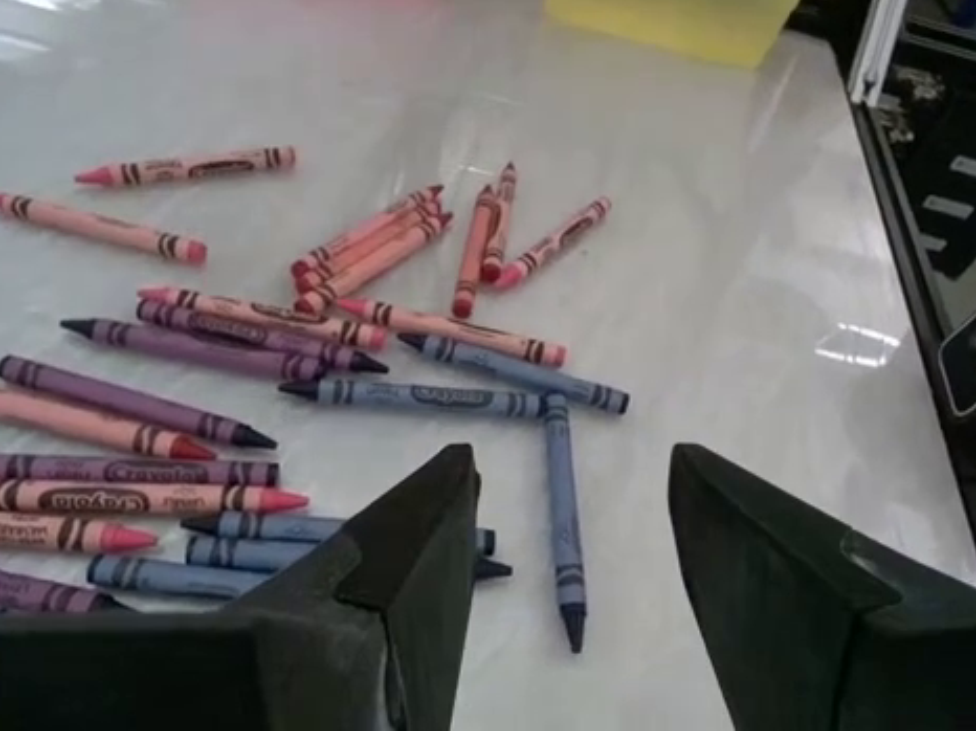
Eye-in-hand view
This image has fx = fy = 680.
Input: If this image were projected onto a thin screen and watched from behind the screen, would the blue crayon at (442, 350) appear to the right or left of the purple crayon at (36, 375)? Answer in JSON.
Output: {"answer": "left"}
Input: Which side of the frame, left or right, would you cut away to lose the blue crayon at (442, 350) while keeping the purple crayon at (36, 375)? Answer in JSON.
Output: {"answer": "right"}
Input: In a horizontally flipped, selfie-style version of this photo, is the pink wax crayon at (97, 227) on the left or right? Answer in JSON.
Output: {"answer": "right"}
Input: If this photo were flipped left-to-right, on which side would the pink wax crayon at (97, 227) appear, left or right? Answer in JSON.
Output: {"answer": "right"}
